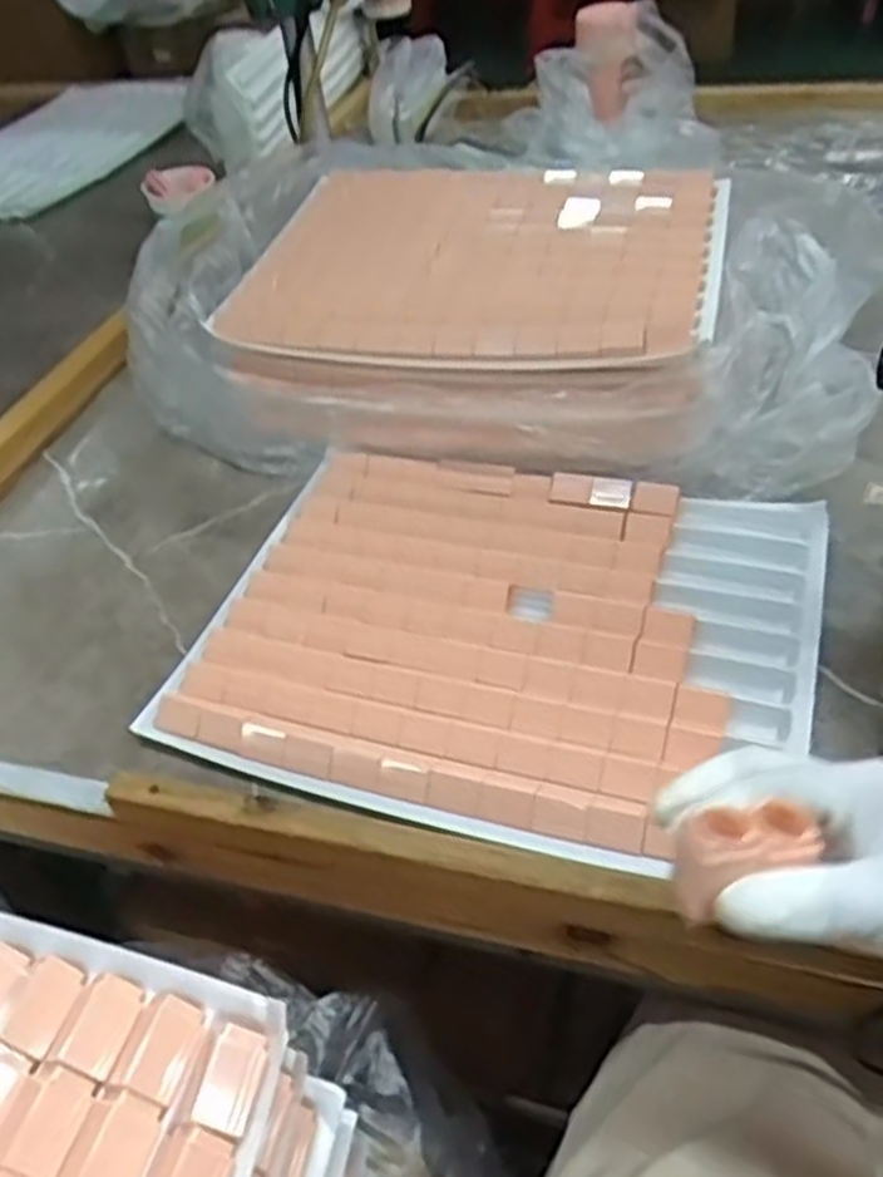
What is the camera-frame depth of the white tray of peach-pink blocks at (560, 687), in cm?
60.8
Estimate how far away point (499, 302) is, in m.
0.718
